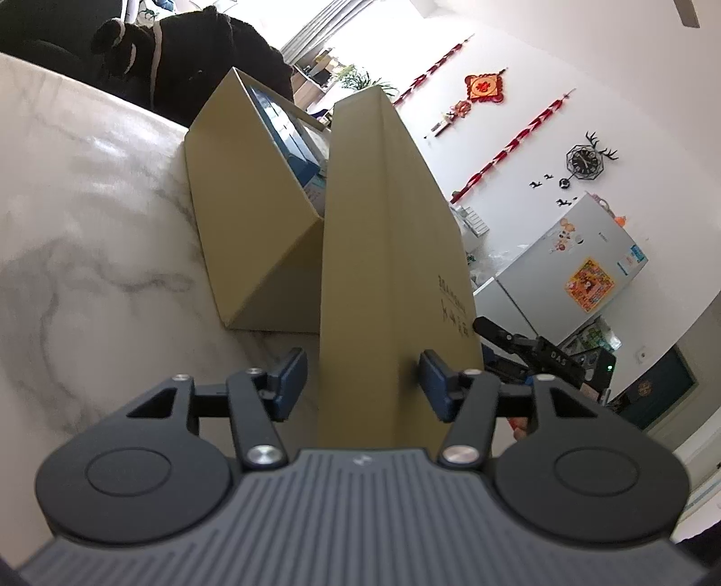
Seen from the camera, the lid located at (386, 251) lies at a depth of 15 cm.
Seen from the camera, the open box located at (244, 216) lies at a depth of 21 cm.
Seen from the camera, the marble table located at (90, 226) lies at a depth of 16 cm.
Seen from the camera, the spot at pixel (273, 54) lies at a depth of 76 cm.
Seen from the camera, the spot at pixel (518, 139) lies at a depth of 210 cm.
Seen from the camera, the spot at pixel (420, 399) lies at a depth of 13 cm.
